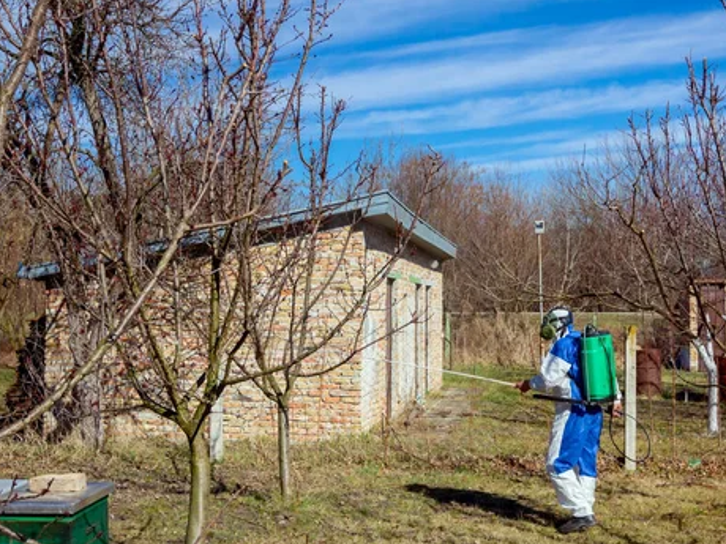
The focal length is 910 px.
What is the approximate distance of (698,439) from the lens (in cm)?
1234

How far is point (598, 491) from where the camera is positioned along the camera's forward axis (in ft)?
29.7

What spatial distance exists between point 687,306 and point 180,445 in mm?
8983

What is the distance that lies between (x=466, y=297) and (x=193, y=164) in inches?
1112

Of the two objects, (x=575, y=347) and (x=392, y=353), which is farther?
(x=392, y=353)

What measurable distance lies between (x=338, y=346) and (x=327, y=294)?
705 mm

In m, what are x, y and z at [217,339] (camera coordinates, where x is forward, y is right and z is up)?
(4.94, -0.78, -0.37)

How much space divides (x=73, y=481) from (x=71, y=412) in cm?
679

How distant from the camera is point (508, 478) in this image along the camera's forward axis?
9.72m

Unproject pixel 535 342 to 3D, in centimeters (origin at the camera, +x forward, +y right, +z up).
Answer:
(2505, 477, -196)

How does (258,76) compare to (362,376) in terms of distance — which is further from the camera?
(362,376)

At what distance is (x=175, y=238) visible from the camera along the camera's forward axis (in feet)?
8.52

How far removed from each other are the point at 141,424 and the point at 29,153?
6.66 metres

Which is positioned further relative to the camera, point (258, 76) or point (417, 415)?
point (417, 415)

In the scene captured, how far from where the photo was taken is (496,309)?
28.8 meters

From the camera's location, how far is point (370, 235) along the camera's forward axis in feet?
40.6

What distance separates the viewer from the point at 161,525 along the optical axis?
7741mm

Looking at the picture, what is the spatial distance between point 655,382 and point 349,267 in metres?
9.19

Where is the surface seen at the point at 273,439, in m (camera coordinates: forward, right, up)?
(11.98, -1.17, -2.19)

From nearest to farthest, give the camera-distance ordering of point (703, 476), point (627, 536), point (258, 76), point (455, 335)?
point (258, 76) < point (627, 536) < point (703, 476) < point (455, 335)

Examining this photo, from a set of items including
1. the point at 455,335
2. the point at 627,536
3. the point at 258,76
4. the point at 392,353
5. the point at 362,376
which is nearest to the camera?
the point at 258,76

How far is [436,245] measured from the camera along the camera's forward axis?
16891 mm

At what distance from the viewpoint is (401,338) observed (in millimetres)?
15067
